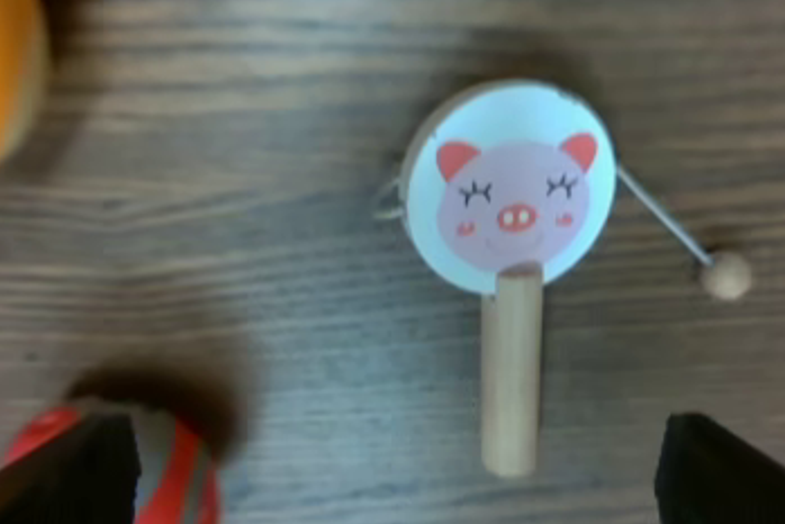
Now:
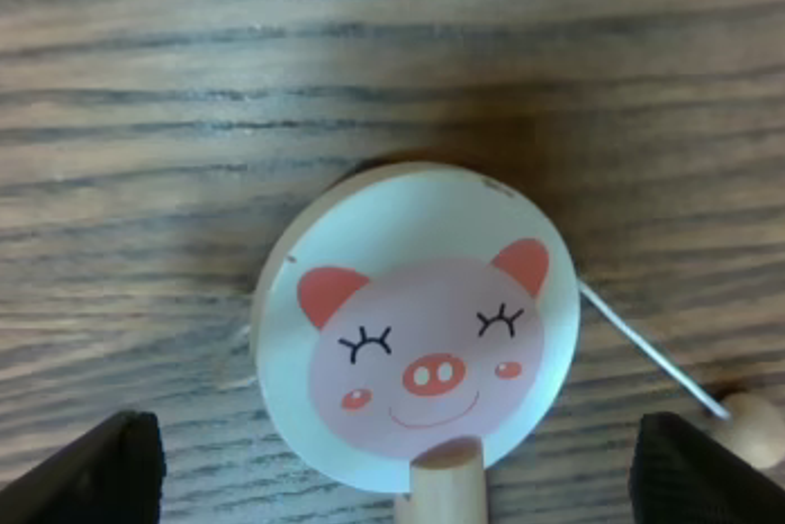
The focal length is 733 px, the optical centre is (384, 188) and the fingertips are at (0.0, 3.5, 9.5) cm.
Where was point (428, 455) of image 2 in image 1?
[508, 270]
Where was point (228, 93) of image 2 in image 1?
[387, 26]
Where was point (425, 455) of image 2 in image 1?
[506, 270]
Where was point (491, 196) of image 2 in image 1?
[562, 103]
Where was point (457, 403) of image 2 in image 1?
[529, 238]
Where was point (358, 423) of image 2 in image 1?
[466, 245]
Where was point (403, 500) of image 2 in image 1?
[489, 300]
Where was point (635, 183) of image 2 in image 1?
[659, 101]
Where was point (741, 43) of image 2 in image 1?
[741, 9]
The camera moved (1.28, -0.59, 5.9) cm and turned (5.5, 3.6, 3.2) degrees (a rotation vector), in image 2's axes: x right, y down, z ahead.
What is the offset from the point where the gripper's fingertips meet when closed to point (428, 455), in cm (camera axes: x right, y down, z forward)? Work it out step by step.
In image 1: (508, 270)
Lens distortion: small
Corrected for the turn = (508, 270) rotated by (-5.5, -3.6, -3.2) degrees = (469, 335)
Shift in y = 335 - 455 = -120 px
Pixels from centre = 335 - 188 = 147 px
Depth = (focal length * move down - pixels from centre * move ahead) / shift = (733 * (-0.59) - 147 * 5.9) / (-120) = (-432.47 - 867.3) / (-120) = -1299.77 / (-120) = 10.8 cm
Right of the camera = (x - centre x) * depth / focal length = (428 - 384) * 10.8 / 733 = 0.6 cm
Down from the camera = (y - centre y) * depth / focal length = (455 - 188) * 10.8 / 733 = 3.9 cm
Offset = (right, down, depth) - fingertips = (0.6, 3.9, 10.8) - (0.0, 3.5, 9.5) = (0.6, 0.4, 1.3) cm
Between the fingers? maybe
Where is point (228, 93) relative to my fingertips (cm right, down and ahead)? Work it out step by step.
In image 1: (387, 26)
Lens distortion: small
Corrected for the turn = (387, 26) rotated by (-5.5, -3.6, -3.2) degrees = (334, 100)
Shift in x = 334 - 228 = 106 px
Pixels from centre = 334 - 384 = -50 px
Depth = (focal length * move right - pixels from centre * move ahead) / shift = (733 * 1.28 - (-50) * 5.9) / 106 = (938.24 - (-295)) / 106 = 1233.24 / 106 = 11.6 cm
Right of the camera = (x - centre x) * depth / focal length = (228 - 384) * 11.6 / 733 = -2.5 cm
Down from the camera = (y - centre y) * depth / focal length = (93 - 188) * 11.6 / 733 = -1.5 cm
Offset = (right, down, depth) - fingertips = (-2.5, -1.5, 11.6) - (0.0, 3.5, 9.5) = (-2.5, -5.0, 2.1) cm
Between the fingers? no
